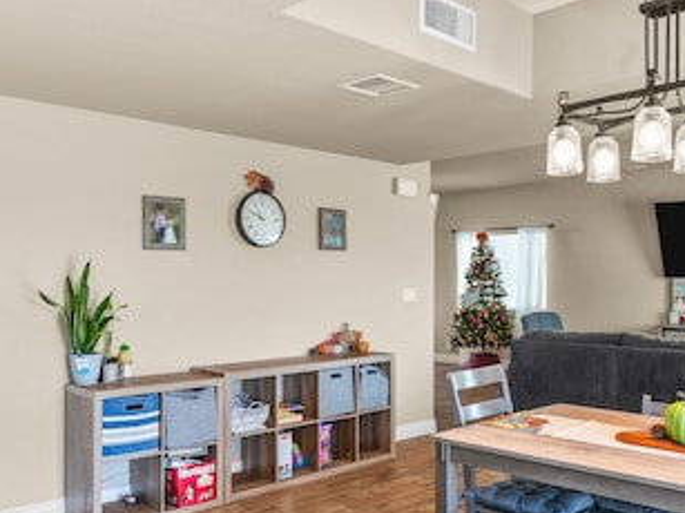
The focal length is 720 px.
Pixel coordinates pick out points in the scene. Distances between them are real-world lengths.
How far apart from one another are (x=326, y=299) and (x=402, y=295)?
2.46ft

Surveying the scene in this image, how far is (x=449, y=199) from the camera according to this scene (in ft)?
32.9

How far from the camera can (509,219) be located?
9.17 meters

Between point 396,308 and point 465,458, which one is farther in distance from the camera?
point 396,308

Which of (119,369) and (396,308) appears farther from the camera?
(396,308)

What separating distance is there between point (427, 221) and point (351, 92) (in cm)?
245

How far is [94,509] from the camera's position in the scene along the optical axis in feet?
11.9

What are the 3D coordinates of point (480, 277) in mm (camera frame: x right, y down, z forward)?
(1770, 277, 9064)

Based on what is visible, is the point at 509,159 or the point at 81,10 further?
the point at 509,159

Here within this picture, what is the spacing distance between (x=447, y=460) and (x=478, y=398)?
5.28m

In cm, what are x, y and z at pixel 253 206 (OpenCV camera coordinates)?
(-57, -32, 473)

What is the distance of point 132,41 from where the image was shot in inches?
114

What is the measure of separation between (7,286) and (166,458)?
47.8 inches

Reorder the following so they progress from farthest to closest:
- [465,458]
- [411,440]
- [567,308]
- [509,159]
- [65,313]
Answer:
[567,308], [509,159], [411,440], [65,313], [465,458]

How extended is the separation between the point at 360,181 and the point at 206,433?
225 cm

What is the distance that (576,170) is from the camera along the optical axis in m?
2.25

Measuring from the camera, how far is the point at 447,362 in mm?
9954

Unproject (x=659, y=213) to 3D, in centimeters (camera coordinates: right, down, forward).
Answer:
(332, -45, 737)

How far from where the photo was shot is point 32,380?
3829 mm

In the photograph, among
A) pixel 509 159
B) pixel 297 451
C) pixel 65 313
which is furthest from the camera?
pixel 509 159

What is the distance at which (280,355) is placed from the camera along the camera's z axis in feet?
16.1

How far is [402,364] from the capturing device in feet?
18.5

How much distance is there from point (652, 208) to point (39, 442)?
644 cm
